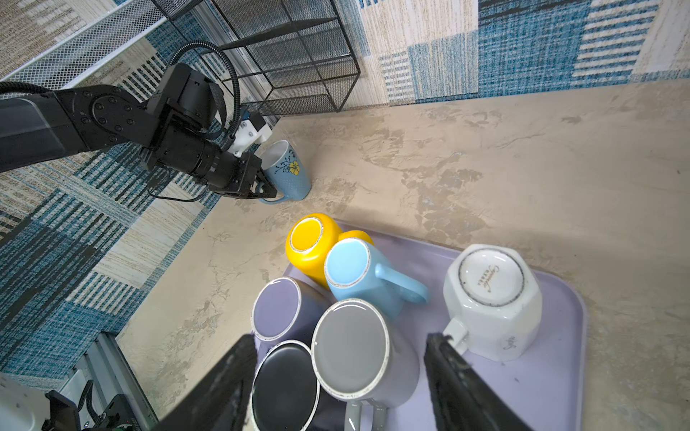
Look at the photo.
Pushing the blue mug located at (295, 180) to the grey mug located at (350, 350) moves it, in depth from the camera, closer
Decreasing the gripper's distance from the grey mug located at (350, 350) requires a lateral move to the right.
To avoid the blue mug located at (295, 180), the gripper should sidestep right.
the on-screen vertical direction for getting the blue mug located at (295, 180) to the grey mug located at (350, 350) is down
